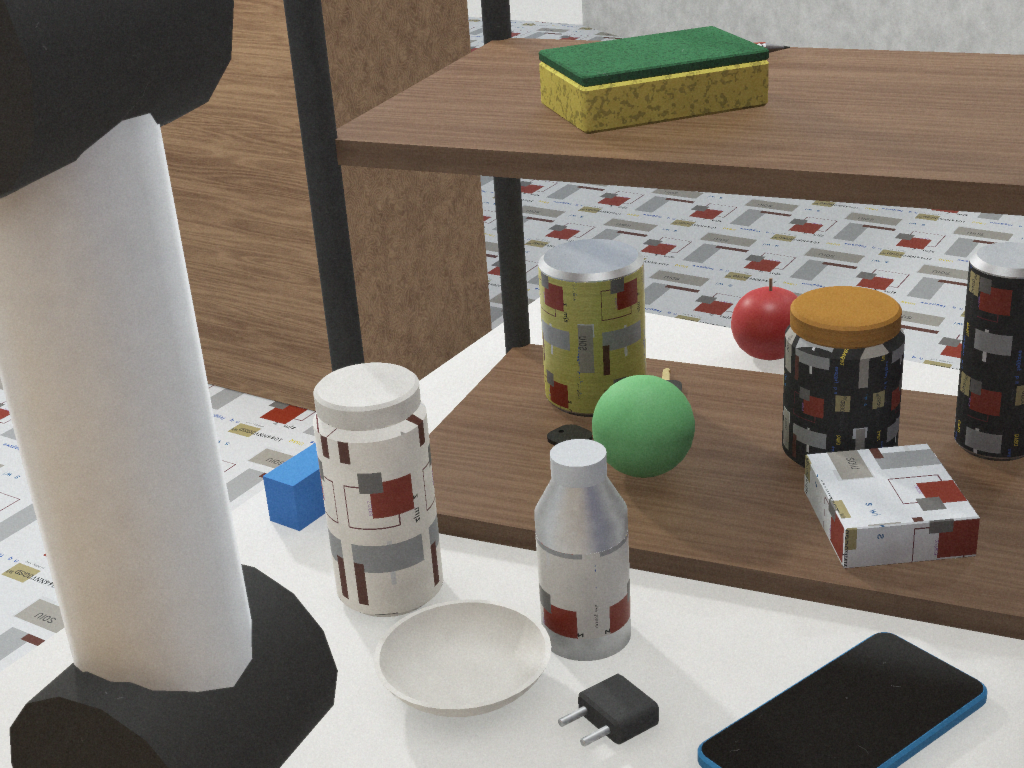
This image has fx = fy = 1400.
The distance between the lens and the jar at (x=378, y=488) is 78 centimeters.
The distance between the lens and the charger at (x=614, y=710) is 71 centimeters.
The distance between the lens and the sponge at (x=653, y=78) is 78 centimeters.
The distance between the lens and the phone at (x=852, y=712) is 71 centimeters.
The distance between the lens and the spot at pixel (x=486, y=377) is 107 centimeters.
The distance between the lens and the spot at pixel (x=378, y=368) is 80 centimeters.
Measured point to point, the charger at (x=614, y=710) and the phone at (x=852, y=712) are 12 centimeters apart.
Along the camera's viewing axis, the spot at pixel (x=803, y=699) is 72 centimeters out.
